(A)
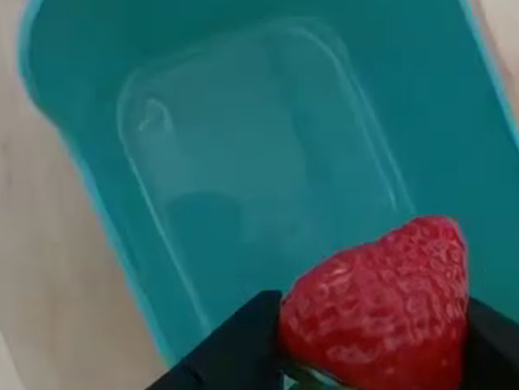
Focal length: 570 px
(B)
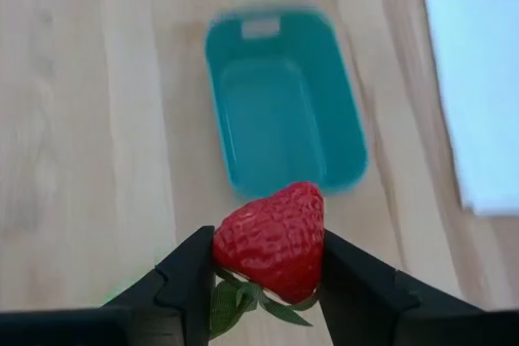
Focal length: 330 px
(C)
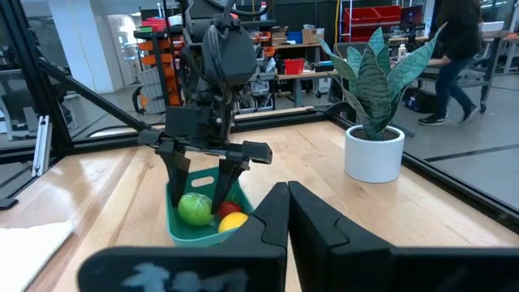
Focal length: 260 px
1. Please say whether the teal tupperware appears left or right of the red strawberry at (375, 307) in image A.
left
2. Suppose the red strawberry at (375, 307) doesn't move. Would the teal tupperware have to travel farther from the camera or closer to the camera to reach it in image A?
closer
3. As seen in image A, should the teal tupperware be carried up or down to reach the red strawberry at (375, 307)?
down
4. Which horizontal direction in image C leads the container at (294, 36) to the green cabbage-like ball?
left
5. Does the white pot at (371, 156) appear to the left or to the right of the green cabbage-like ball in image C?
right
